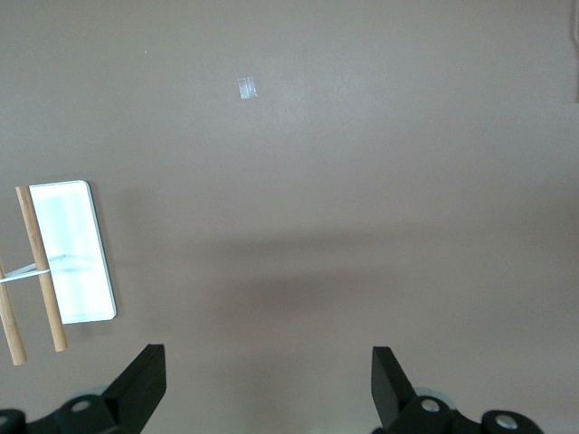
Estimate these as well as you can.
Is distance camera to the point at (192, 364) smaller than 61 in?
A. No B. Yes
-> B
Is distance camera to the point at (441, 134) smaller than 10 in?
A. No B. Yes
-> A
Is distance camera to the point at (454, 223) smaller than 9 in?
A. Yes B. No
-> B
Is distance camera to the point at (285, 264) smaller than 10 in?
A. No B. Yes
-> A
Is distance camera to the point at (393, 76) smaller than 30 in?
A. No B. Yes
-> B
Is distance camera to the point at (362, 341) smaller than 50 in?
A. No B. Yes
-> B
